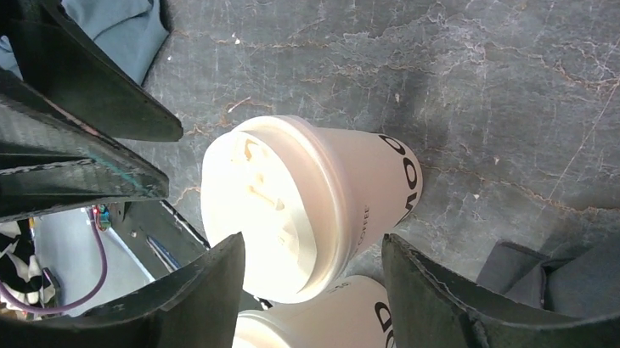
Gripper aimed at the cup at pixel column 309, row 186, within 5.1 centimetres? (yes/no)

yes

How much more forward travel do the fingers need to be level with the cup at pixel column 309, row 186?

Something like 1.1 centimetres.

